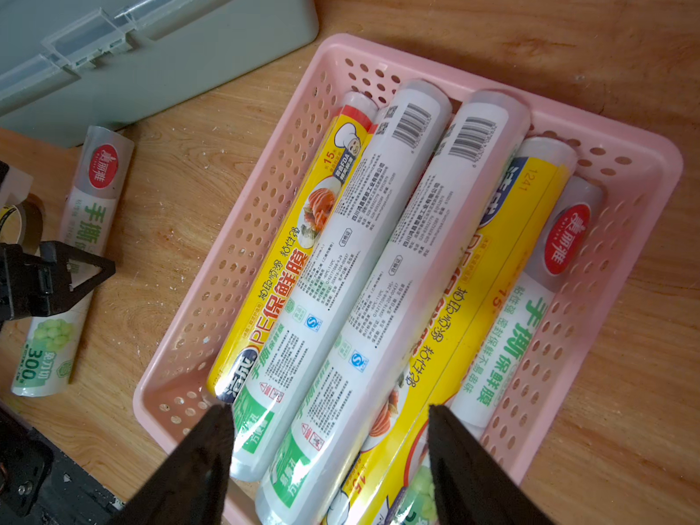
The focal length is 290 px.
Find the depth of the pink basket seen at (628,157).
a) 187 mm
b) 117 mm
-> a
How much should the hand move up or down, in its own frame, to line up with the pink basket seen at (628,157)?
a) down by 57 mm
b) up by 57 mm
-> b
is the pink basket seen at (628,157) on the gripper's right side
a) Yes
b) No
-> a
